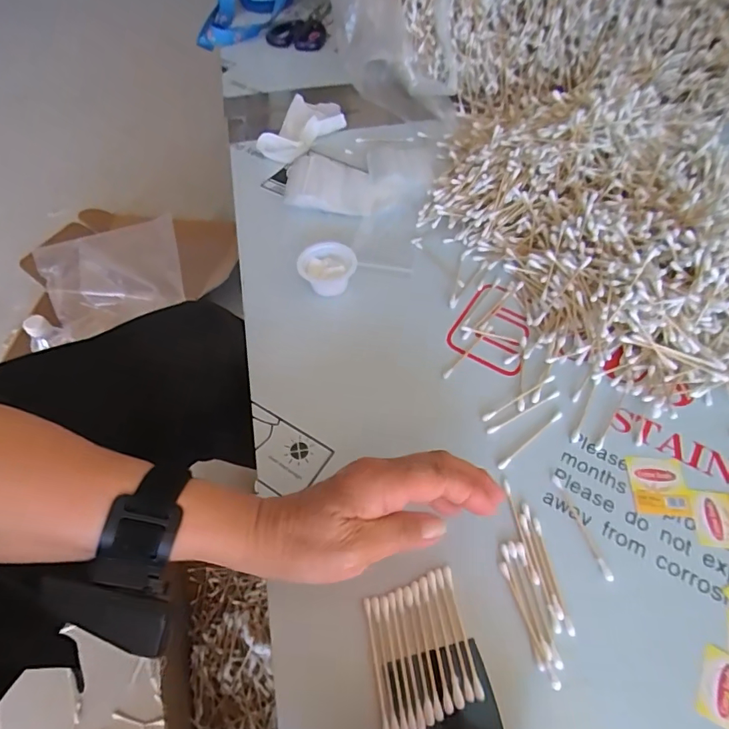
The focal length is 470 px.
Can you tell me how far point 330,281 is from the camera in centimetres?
43.1

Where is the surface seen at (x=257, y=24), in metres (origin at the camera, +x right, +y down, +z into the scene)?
(-0.175, -0.555, 0.769)

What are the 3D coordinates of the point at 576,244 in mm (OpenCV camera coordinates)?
(187, -106, 416)

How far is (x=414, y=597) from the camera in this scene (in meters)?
0.30

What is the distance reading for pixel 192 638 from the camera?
638mm

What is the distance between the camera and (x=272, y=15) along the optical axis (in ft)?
2.52

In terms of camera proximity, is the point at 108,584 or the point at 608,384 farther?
the point at 608,384

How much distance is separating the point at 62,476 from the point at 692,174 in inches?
22.96

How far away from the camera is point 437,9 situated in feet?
1.77

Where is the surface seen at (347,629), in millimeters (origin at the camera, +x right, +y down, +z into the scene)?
(-12, 185, 329)

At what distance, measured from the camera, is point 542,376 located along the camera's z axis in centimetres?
39.0

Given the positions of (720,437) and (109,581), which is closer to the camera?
(109,581)

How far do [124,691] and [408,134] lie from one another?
0.83 meters

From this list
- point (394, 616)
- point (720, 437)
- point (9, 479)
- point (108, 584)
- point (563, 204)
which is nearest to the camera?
point (9, 479)

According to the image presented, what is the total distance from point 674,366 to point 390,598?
0.29 m

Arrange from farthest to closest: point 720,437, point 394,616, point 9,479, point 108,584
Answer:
point 720,437 > point 394,616 > point 108,584 > point 9,479

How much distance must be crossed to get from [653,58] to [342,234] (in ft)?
1.43

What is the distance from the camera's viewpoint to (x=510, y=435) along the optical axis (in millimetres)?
367

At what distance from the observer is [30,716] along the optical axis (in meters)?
0.62

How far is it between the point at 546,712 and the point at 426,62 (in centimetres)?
65.5

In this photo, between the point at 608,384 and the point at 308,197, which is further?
the point at 308,197

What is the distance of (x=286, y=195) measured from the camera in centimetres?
50.3

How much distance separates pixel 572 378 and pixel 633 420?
5.5 cm
